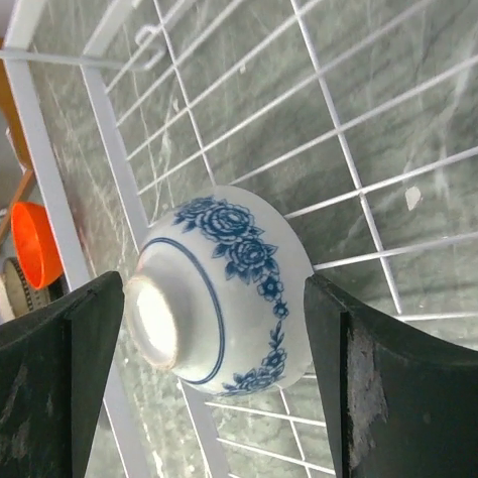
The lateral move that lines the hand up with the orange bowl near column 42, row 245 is 214 mm to the left.
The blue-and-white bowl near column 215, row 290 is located 22 mm from the end effector's fingertips.
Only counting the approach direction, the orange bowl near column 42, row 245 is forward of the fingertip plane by 198 mm.
